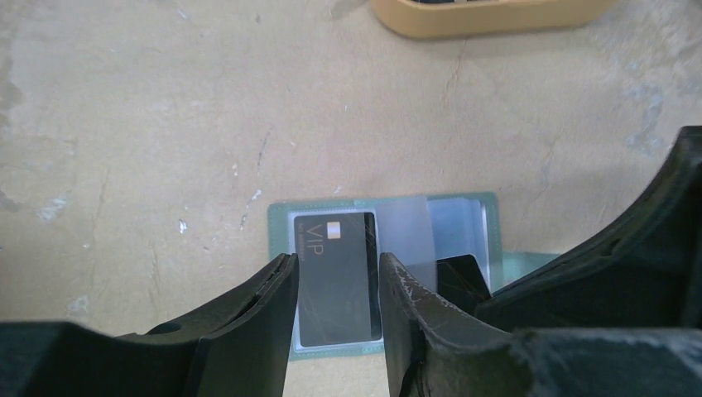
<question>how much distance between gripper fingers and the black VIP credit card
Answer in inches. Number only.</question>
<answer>3.6</answer>
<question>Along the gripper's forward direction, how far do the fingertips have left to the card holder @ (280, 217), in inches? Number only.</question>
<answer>2.9</answer>
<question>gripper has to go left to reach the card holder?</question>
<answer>Yes</answer>
